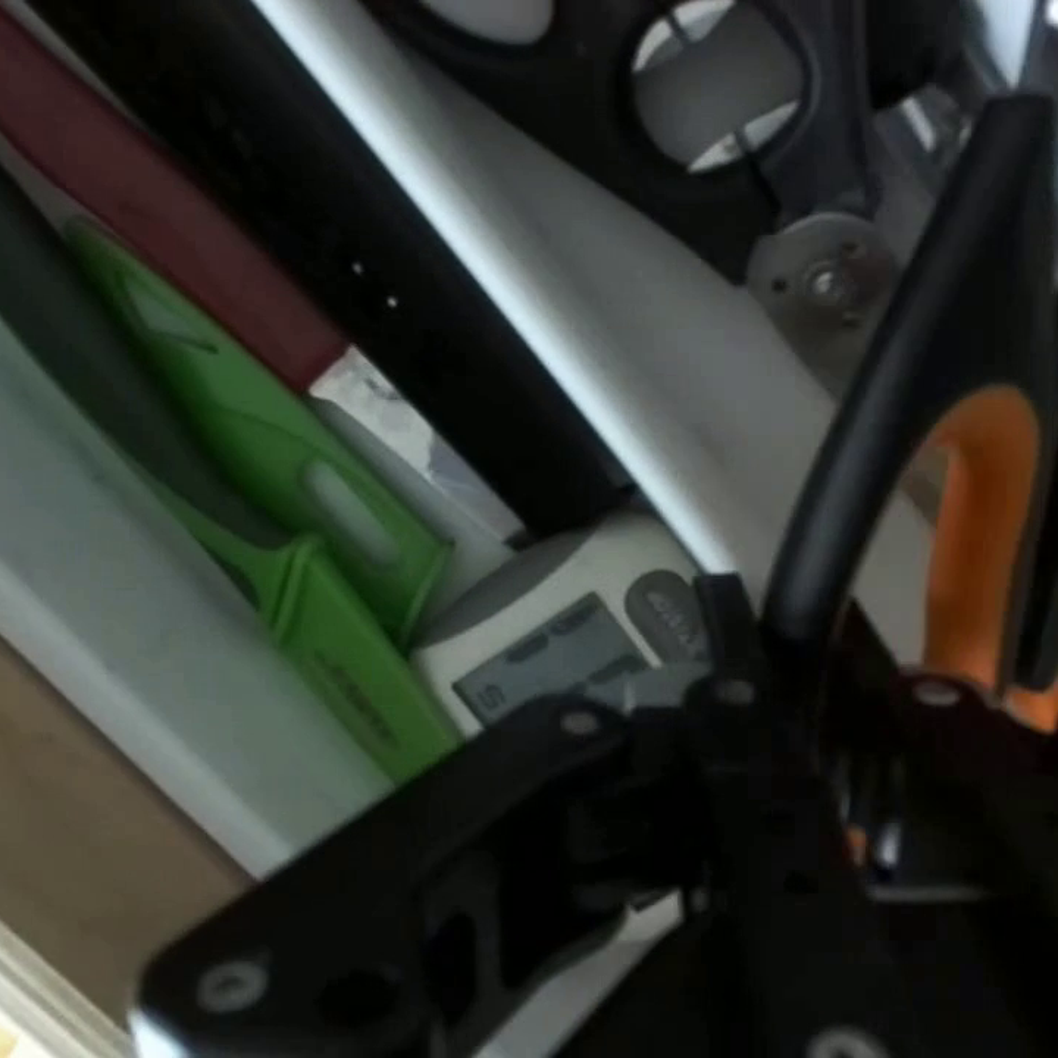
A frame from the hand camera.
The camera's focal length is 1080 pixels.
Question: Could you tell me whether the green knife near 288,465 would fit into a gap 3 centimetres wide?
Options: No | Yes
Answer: Yes

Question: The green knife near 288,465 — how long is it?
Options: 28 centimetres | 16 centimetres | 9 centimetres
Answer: 9 centimetres

